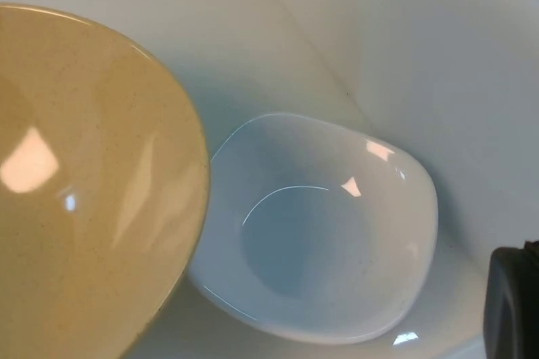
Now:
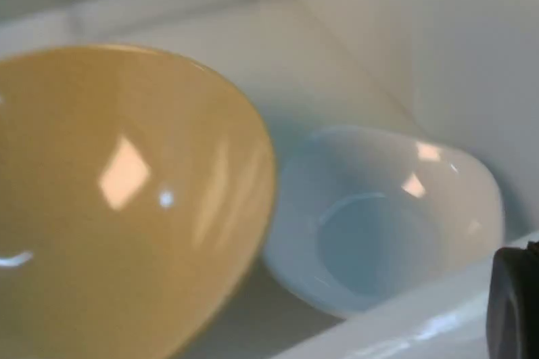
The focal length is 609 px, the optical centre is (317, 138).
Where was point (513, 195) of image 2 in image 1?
[451, 205]
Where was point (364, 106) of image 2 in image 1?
[307, 86]
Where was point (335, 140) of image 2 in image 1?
[273, 128]
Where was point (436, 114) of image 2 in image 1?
[381, 108]
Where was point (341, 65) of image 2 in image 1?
[286, 36]
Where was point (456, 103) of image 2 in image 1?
[404, 102]
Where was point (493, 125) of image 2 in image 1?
[440, 133]
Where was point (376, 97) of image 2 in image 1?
[320, 77]
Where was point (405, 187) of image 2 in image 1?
[342, 183]
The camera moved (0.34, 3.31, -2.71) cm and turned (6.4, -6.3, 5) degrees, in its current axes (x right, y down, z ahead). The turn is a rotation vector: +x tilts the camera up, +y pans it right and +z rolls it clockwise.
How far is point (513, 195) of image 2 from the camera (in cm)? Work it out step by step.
Match in image 1: (451, 205)
Lens distortion: small
Corrected for the turn = (451, 205) rotated by (-6.4, 6.3, -5) degrees = (535, 263)
Shift in y = 263 - 195 = 68 px
Pixels from centre = 263 - 138 = 125 px
Depth = (focal length * move down - pixels from centre * move ahead) / shift = (609 * 3.31 - 125 * (-2.71)) / 68 = (2015.79 - (-338.75)) / 68 = 2354.54 / 68 = 34.6 cm
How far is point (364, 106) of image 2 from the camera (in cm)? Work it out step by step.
Match in image 1: (307, 86)
Lens distortion: small
Corrected for the turn = (307, 86) rotated by (-6.4, 6.3, -5) degrees = (373, 152)
Shift in y = 152 - 106 = 46 px
Pixels from centre = 152 - 138 = 14 px
Depth = (focal length * move down - pixels from centre * move ahead) / shift = (609 * 3.31 - 14 * (-2.71)) / 46 = (2015.79 - (-37.94)) / 46 = 2053.73 / 46 = 44.6 cm
